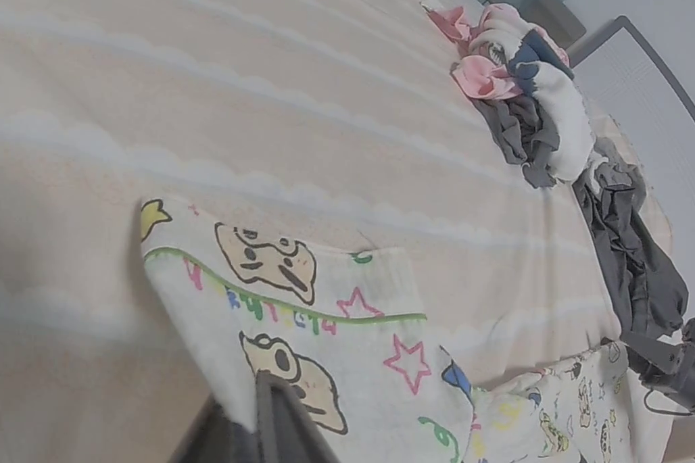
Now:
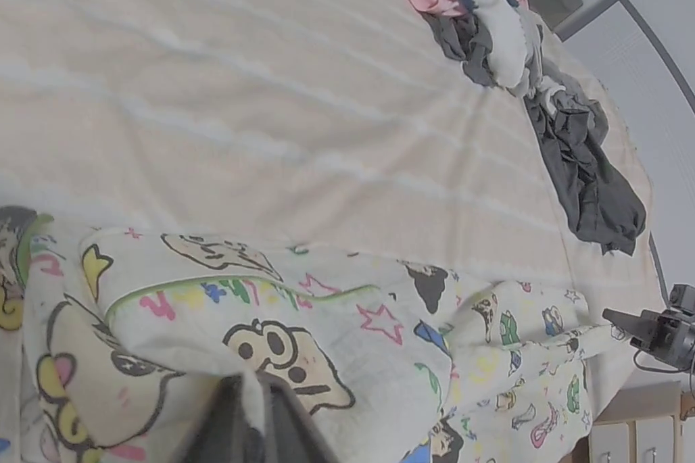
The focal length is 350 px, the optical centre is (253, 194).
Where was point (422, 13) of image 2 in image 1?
[474, 100]
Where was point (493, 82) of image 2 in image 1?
[551, 180]
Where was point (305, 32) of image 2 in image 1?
[367, 213]
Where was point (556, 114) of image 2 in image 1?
[601, 193]
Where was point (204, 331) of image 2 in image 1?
moved
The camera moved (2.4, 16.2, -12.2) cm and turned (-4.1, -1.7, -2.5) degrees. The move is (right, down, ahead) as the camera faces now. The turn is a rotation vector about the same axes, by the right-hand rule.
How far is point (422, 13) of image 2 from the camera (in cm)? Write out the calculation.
In image 1: (474, 100)
Lens distortion: too large to triangulate
Estimated depth ≈ 50.5 cm
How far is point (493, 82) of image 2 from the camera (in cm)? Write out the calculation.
In image 1: (551, 180)
Lens distortion: too large to triangulate
Estimated depth ≈ 51.7 cm
